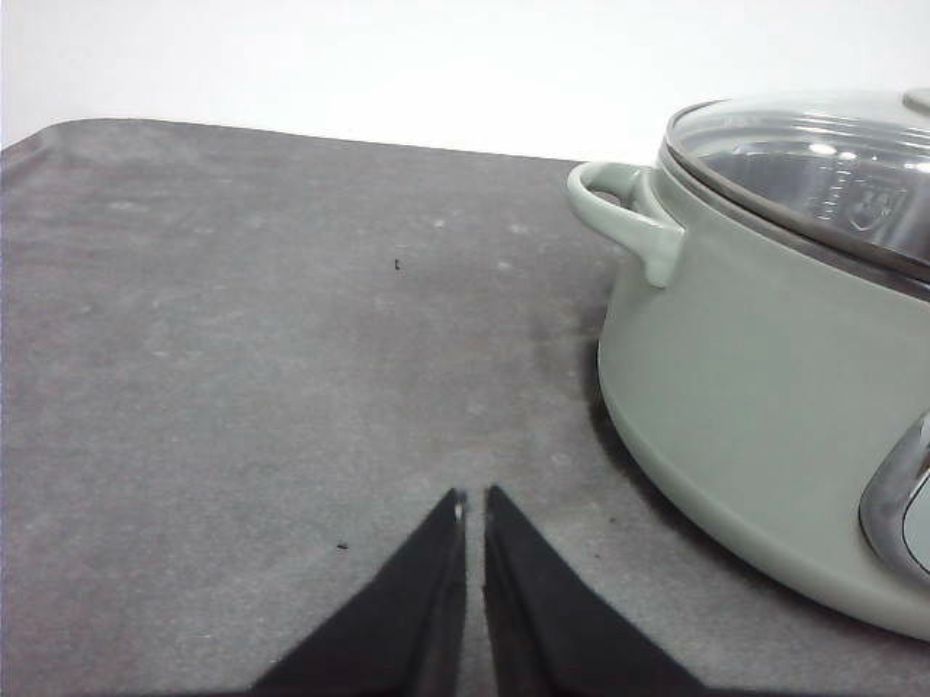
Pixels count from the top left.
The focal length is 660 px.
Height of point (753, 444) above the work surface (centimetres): 6.9
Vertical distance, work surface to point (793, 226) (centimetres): 14.1
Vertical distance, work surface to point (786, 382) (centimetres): 9.6
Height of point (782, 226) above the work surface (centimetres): 13.9
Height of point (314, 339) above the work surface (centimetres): 0.0
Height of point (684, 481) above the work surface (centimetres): 3.6
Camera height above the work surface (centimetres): 21.0
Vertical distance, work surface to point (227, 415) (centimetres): 0.0
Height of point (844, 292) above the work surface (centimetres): 13.0
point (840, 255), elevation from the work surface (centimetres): 13.9
